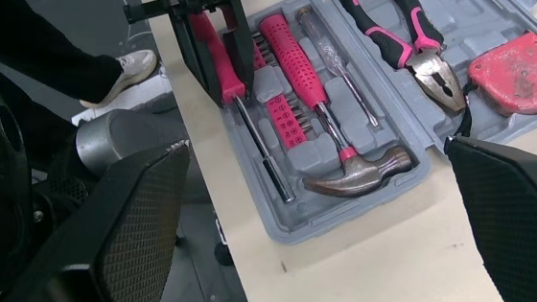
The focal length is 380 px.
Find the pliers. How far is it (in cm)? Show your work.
Position in the image: (431, 71)
Endpoints: (385, 59), (433, 25)
Size in the image = √((433 − 385)² + (59 − 25)²) = 59 px
Real size ≈ 4.7 cm
Depth = focal length × real size / size in the image = 380 × 4.7 / 59 = 30.3 cm
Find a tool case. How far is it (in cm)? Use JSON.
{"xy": [481, 12], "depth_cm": 30.0}
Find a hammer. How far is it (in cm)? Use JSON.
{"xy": [363, 176], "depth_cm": 25.3}
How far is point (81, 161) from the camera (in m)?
0.39
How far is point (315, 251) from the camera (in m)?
0.25
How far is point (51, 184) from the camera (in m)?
0.33
